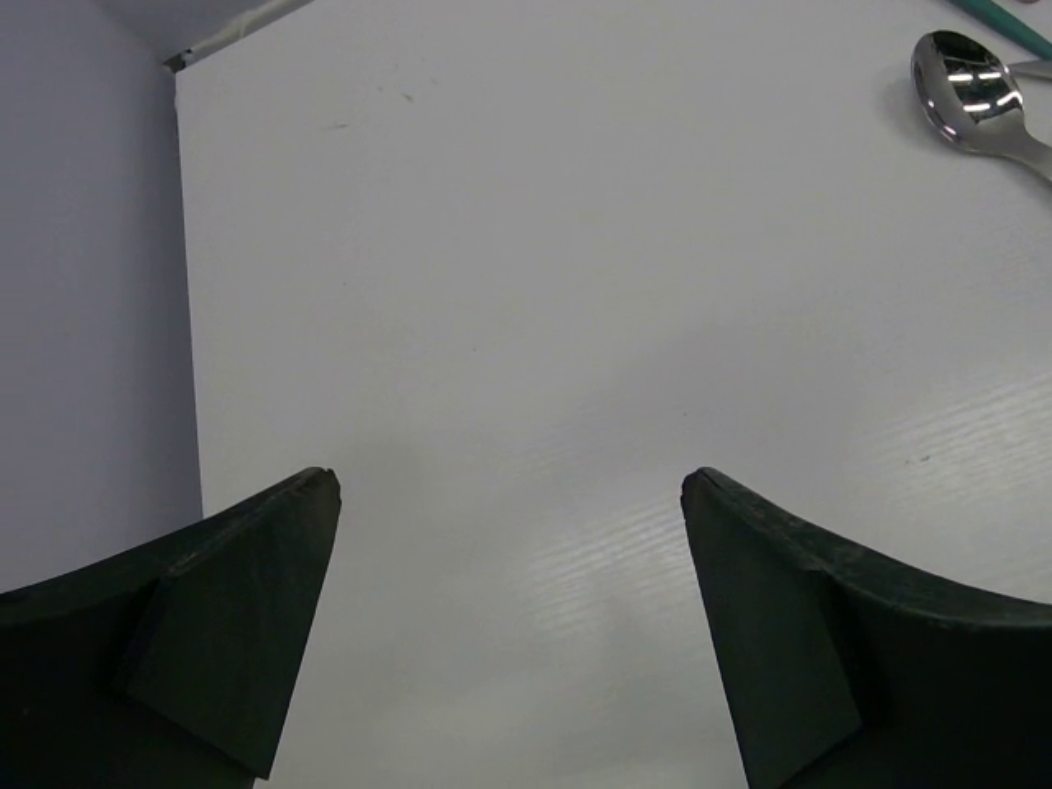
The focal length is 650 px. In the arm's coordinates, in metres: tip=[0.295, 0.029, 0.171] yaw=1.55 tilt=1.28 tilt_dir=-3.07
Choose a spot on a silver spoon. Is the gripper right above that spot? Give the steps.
Silver spoon: pixel (965, 89)
Going straight down, the gripper lands at: (629, 560)
Error right in the picture ≈ 0.171 m
Error up in the picture ≈ 0.196 m
Picture right, in the arm's axes = (cos(yaw), sin(yaw)) = (cos(1.55), sin(1.55)) = (0.021, 1.000)
Picture up, in the arm's axes = (-sin(yaw), cos(yaw)) = (-1.000, 0.021)
Move = error right · picture right + error up · picture up = 0.171 · (0.021, 1.000) + 0.196 · (-1.000, 0.021) = (-0.192, 0.175) m
New position = tip + move = (0.295, 0.029) + (-0.192, 0.175) = (0.103, 0.204) m
Length of the move = √((-0.192)² + 0.175²) = 0.260 m
Lined up (within 0.02 m)? 0.260 ≥ 0.02, so no
